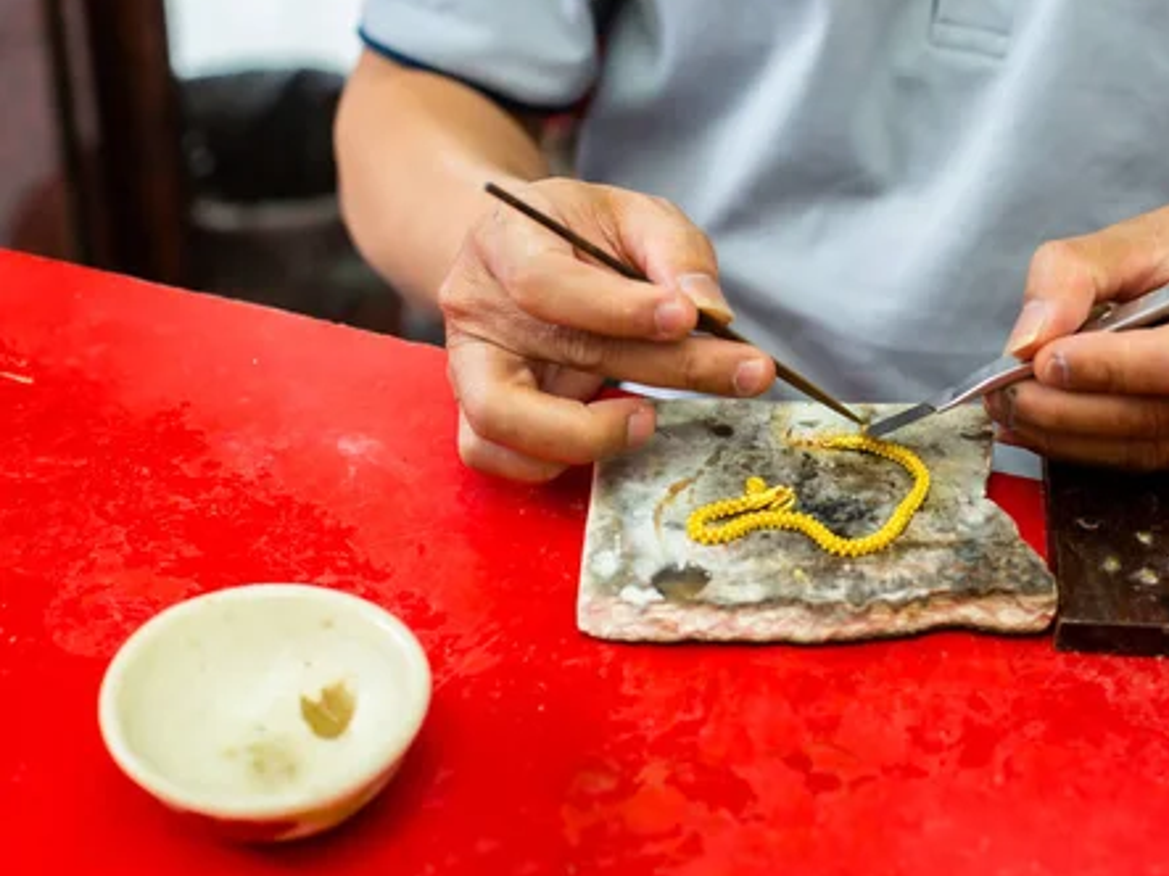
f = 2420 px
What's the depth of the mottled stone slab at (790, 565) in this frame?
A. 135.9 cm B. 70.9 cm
B.
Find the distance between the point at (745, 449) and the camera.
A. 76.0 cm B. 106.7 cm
A.
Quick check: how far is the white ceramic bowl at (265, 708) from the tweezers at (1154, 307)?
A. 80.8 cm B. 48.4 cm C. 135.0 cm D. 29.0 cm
D.
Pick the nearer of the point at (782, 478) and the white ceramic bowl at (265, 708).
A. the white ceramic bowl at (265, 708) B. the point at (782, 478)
A.
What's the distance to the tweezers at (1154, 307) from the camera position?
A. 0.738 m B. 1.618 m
A.
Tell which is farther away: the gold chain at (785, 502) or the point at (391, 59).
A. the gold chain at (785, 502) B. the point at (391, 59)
B.
